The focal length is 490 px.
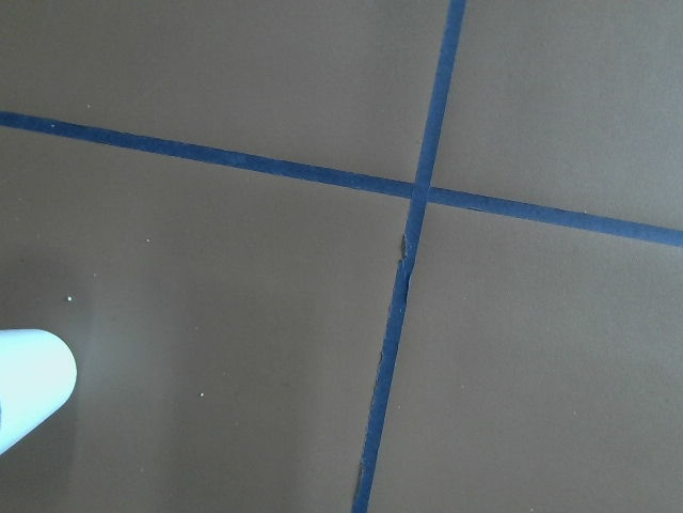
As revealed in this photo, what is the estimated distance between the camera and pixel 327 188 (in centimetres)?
31.8

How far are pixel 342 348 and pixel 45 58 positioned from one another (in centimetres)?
27.3

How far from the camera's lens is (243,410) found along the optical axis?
32.4 cm

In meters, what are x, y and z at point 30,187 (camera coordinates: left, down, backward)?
(0.207, -0.045, -0.326)

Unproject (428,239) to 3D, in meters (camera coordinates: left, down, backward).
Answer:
(-0.055, -0.010, -0.317)

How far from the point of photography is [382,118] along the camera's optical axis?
31.6cm

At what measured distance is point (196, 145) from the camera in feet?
1.051

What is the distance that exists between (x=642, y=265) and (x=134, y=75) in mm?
348

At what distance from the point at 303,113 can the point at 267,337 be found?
14.6 cm

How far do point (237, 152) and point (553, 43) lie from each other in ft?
0.695

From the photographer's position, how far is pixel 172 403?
32.5 cm

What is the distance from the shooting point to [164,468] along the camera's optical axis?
327mm

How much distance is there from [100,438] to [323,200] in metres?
0.217

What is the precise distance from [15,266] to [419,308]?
26.9 centimetres

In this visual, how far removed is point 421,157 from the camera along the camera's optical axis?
0.315 m

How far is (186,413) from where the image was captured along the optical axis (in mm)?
325

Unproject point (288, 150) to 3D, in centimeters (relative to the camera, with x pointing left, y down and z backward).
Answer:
(3.5, -6.8, -31.9)

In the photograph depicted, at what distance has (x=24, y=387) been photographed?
10.43 inches
